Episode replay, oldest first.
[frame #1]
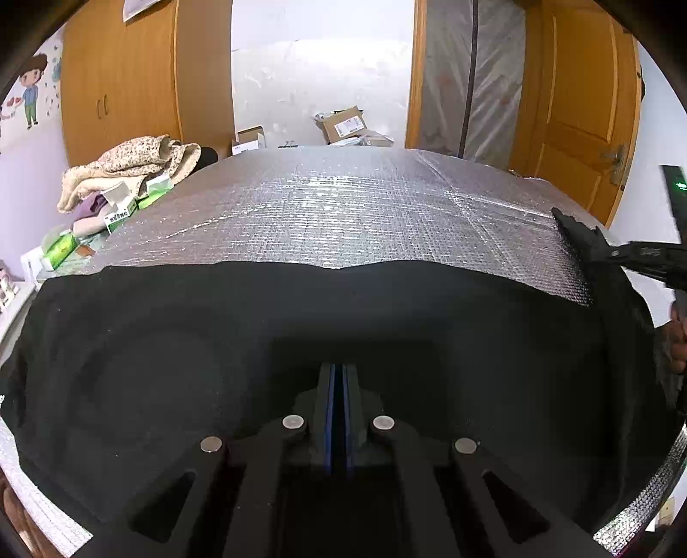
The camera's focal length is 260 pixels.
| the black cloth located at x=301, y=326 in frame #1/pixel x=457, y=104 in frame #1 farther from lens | Pixel x=457, y=104 in frame #1 |
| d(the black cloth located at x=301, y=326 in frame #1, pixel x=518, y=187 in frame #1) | 0.536 meters |
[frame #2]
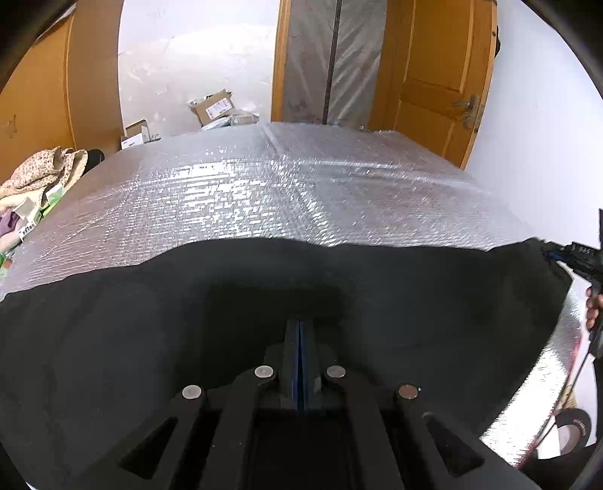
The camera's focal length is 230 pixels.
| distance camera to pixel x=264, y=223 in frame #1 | 0.242 meters |
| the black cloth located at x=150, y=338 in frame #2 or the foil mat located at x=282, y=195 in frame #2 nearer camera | The black cloth |
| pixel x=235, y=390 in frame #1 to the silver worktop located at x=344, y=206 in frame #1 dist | 0.220 meters |
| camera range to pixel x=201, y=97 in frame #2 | 0.988 meters |
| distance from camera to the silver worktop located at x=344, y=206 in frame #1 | 0.269 meters |
